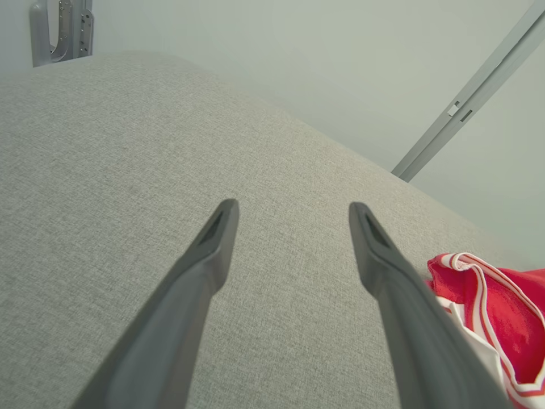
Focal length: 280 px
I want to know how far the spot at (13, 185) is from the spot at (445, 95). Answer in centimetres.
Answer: Just about 75.6 centimetres.
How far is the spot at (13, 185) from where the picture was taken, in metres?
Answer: Roughly 0.181 metres from the viewpoint.
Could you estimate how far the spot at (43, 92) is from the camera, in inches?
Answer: 9.7 inches from the camera.
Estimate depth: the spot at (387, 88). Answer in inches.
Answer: Depth: 25.2 inches.
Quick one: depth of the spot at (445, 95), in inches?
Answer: The camera is 24.3 inches from the spot at (445, 95).
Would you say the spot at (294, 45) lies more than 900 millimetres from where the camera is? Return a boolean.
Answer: False
